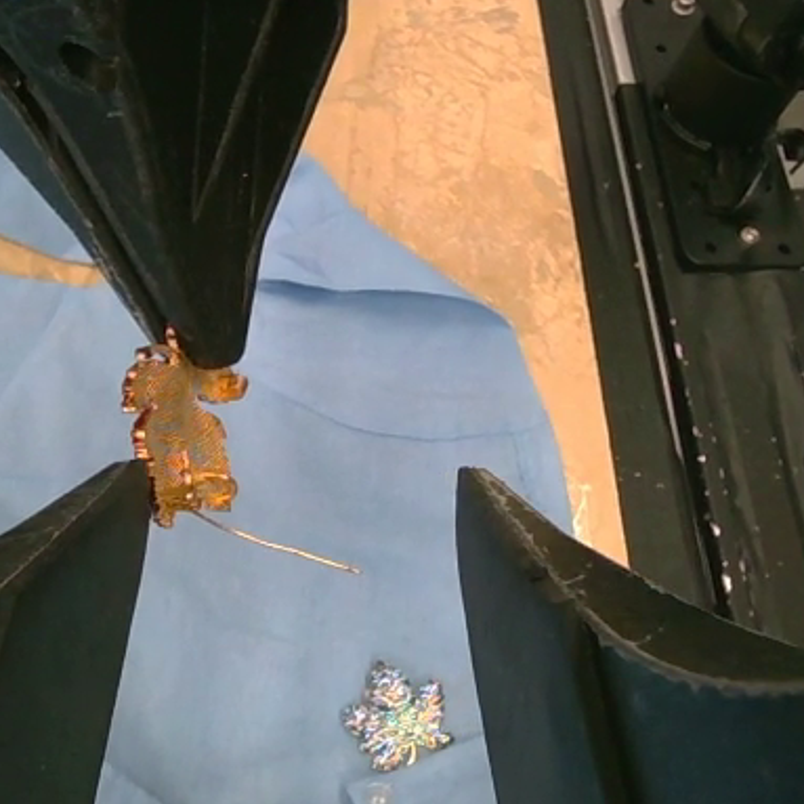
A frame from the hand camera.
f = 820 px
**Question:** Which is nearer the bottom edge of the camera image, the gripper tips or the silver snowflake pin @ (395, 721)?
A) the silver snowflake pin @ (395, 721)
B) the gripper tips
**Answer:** A)

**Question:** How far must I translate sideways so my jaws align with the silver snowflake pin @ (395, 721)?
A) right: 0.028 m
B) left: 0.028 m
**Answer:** A)

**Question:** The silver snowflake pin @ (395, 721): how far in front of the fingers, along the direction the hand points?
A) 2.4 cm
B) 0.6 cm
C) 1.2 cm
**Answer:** A)

